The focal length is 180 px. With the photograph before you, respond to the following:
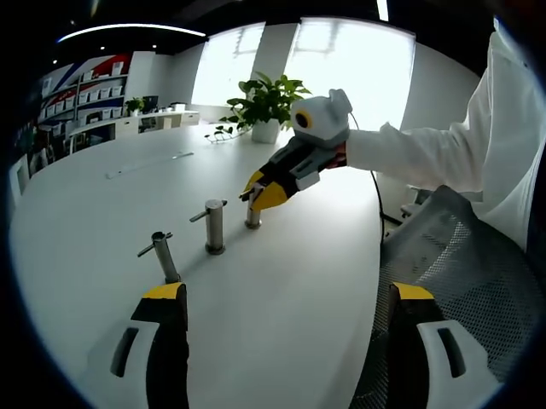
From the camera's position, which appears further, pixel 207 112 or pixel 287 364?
pixel 207 112

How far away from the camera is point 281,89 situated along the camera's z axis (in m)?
0.738

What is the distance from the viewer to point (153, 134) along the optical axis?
0.707 meters

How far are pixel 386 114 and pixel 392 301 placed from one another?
8.137 feet

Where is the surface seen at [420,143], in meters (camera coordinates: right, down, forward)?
(0.210, -0.101, 0.209)

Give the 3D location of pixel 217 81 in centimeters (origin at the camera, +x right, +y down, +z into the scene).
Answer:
(-137.5, -259.4, 283.8)

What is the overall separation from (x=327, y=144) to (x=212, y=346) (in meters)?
0.261

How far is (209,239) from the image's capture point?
19.8 cm

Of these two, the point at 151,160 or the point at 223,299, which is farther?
the point at 151,160

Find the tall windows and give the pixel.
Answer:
(341,68)

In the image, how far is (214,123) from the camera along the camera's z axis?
3.190m

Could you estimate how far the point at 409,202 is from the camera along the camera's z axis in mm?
2004

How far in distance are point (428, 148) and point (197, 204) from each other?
392mm

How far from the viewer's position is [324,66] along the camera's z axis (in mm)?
1917

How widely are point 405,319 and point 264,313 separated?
131 mm

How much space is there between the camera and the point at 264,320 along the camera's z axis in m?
0.148

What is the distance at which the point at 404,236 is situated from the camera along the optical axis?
263mm

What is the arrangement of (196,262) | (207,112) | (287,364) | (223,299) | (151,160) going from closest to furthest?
(287,364), (223,299), (196,262), (151,160), (207,112)
